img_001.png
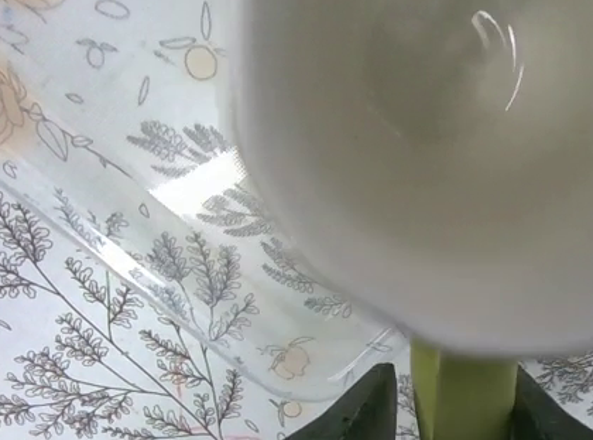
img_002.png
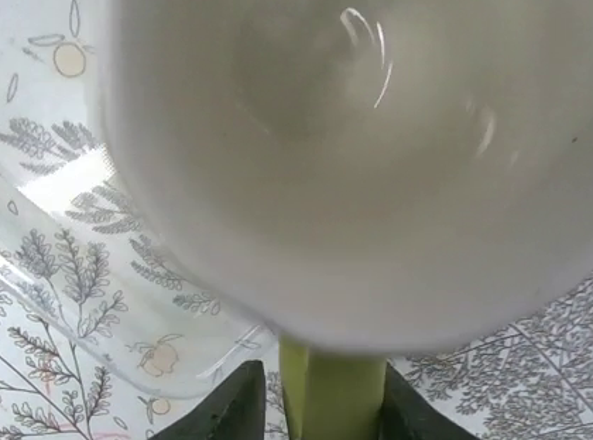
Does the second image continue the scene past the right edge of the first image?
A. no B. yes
B
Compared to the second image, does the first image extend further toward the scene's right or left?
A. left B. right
A
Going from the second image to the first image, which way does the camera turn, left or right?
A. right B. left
B
